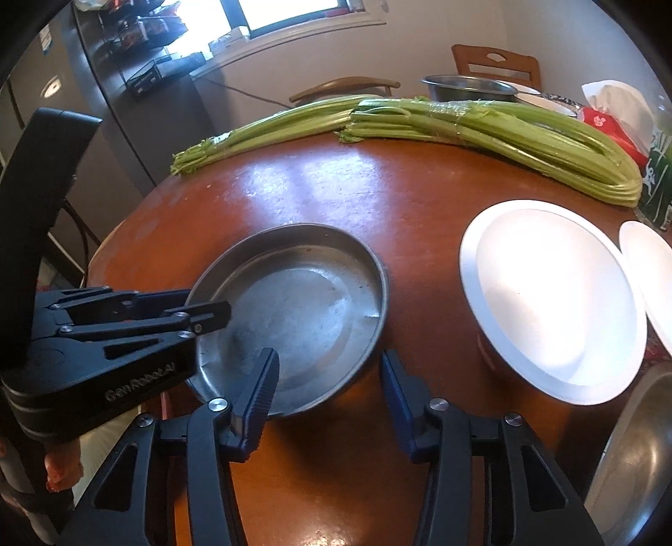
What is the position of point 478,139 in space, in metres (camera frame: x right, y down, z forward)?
(0.162, -0.163, 0.218)

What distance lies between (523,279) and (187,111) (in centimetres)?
127.7

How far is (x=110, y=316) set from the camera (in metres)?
0.114

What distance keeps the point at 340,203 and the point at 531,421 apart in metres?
0.221

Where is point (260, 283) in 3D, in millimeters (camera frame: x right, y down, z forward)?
(-52, -3, 186)

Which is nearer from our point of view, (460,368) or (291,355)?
(460,368)

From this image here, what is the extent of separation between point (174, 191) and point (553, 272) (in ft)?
1.690

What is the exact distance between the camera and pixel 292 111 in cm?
33.5

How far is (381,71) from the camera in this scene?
84.2 centimetres

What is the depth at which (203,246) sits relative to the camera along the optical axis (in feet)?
0.794

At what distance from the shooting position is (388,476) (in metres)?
0.096

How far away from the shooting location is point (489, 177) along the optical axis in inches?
8.19

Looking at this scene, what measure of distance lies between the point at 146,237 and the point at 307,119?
0.302 m

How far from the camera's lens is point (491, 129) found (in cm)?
19.7

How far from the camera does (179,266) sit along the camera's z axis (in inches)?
9.21

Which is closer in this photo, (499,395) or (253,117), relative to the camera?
(499,395)

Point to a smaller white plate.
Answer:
(649, 282)
